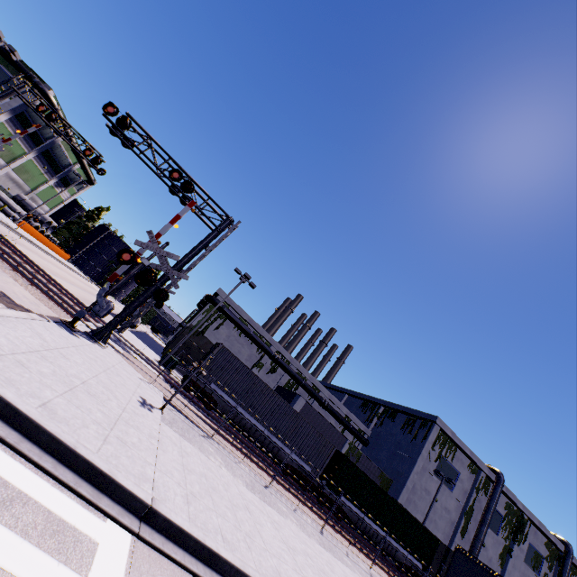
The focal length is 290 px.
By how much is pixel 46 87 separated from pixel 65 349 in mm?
45787

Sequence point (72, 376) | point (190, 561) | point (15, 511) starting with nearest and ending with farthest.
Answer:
point (15, 511) → point (190, 561) → point (72, 376)

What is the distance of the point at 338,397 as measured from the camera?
56.4 metres

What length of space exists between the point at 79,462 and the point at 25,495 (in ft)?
3.46

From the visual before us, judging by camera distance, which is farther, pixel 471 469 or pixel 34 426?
pixel 471 469

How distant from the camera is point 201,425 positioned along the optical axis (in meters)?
14.7

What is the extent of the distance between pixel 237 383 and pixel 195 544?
1602cm

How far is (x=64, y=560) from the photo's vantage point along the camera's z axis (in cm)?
323

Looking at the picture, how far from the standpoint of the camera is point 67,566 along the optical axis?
10.5ft

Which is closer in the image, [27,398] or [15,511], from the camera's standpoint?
[15,511]

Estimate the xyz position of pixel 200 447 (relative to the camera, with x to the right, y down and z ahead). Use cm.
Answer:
(-368, 666, 1207)

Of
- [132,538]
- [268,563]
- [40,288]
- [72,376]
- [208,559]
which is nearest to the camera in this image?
[132,538]

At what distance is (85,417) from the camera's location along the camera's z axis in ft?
19.2

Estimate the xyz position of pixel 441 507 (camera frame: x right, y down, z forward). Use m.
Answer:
(18.65, 26.69, 35.22)

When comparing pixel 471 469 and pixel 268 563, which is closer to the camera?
pixel 268 563

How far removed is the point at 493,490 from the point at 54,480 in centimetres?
4962

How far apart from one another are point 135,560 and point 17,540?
1.66 metres

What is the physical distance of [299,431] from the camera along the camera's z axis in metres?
21.9

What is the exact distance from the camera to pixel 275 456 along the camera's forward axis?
20.8 m

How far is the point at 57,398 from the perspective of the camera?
567 cm

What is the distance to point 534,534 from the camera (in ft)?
133

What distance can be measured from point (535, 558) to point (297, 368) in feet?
138

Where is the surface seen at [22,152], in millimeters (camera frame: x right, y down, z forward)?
(-37675, -19253, 40938)
